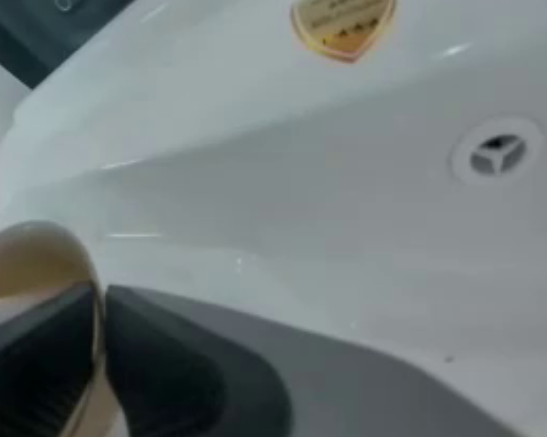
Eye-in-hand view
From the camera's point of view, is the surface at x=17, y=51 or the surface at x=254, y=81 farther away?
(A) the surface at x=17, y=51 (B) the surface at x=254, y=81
A
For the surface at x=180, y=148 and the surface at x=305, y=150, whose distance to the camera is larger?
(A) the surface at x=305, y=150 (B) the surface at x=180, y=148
B
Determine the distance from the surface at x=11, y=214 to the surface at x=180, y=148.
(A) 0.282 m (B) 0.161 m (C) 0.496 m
B
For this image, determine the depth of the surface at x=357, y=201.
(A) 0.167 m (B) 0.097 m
B
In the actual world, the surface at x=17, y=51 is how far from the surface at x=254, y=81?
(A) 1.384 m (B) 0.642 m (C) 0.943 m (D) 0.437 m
D
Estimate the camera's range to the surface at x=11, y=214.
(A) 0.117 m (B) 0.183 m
B
